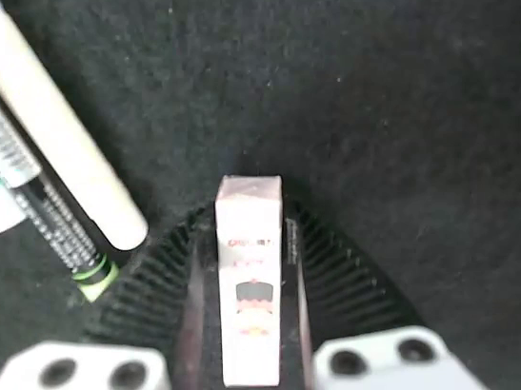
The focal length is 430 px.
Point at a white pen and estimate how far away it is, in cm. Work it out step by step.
Position in the image: (9, 64)
Edge pixels: (24, 126), (64, 99)
Apparent size = sqrt((64 - 24)^2 + (126 - 99)^2) = 48 px
True size: about 1.3 cm
Depth = focal length * true size / apparent size = 430 * 1.3 / 48 = 11.6 cm
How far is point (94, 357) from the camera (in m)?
0.077
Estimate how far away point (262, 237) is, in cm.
11.7
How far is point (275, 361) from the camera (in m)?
0.137
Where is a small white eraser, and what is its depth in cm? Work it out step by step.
Position in the image: (248, 202)
Edge pixels: (219, 281), (280, 281)
Apparent size = 280 - 219 = 61 px
True size: about 1.7 cm
Depth = focal length * true size / apparent size = 430 * 1.7 / 61 = 12.0 cm
